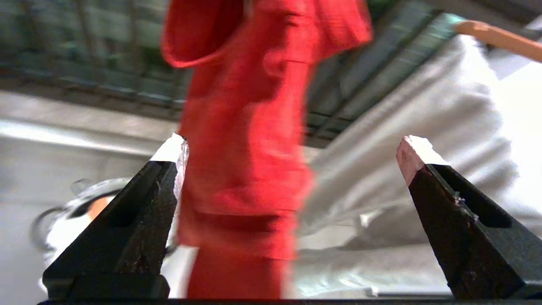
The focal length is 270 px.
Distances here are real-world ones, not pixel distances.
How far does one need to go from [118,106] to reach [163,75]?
23.5 centimetres

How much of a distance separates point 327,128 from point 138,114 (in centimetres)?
80.2

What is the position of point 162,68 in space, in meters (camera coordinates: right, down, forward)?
(-0.372, -0.291, 0.935)

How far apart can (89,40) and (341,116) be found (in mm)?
948

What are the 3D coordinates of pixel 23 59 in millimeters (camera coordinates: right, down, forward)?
(-804, -307, 885)

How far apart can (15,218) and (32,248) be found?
0.139m

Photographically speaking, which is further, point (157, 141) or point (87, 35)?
point (157, 141)

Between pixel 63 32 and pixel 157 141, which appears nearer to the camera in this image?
pixel 63 32

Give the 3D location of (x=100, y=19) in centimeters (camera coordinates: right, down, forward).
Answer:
(-46.9, -37.1, 75.2)

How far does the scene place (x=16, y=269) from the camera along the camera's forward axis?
972mm

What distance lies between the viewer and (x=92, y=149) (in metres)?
1.176

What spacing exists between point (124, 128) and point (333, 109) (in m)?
0.844

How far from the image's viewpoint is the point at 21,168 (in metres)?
1.099

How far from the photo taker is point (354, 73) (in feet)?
3.173

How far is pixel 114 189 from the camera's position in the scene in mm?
901

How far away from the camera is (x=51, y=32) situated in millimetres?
793

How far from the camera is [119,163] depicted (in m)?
1.236

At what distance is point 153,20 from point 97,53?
237mm

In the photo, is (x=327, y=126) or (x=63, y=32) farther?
(x=327, y=126)

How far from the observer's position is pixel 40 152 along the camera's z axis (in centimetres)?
114.3

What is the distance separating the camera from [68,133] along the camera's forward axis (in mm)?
1104
